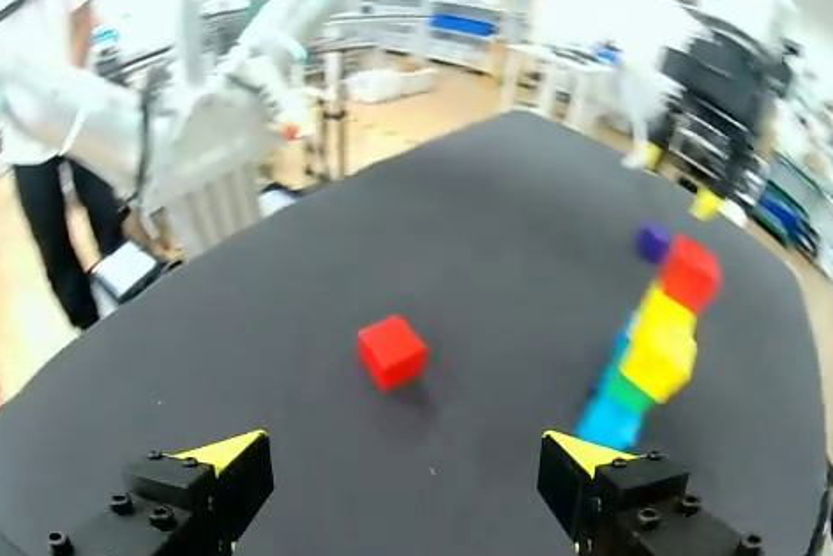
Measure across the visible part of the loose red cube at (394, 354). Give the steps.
Real span ≈ 4.3 cm
Opposite edges: (378, 322), (408, 382)
Apparent span = √((408 − 378)² + (382 − 322)²) = 67 px
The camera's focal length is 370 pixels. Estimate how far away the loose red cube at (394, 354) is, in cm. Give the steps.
Depth = focal length × real span / apparent span = 370 × 4.3 / 67 = 23.7 cm
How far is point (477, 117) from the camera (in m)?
2.77
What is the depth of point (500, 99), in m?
3.21
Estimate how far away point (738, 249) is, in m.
0.43
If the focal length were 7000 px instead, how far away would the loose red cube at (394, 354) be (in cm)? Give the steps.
Depth = focal length × real span / apparent span = 7000 × 4.3 / 67 = 449.3 cm
